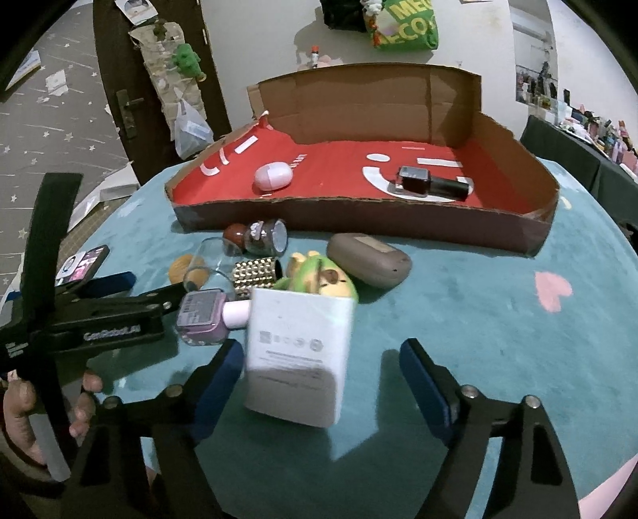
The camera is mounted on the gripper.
In this image, the depth of the spot at pixel x=187, y=87 is roughly 86.7 centimeters.
Of the spot at pixel x=406, y=304 and the spot at pixel x=442, y=236, the one sitting further away is the spot at pixel x=442, y=236.
The distance of the spot at pixel x=187, y=87 from the spot at pixel x=475, y=435 is about 153.3 centimeters.
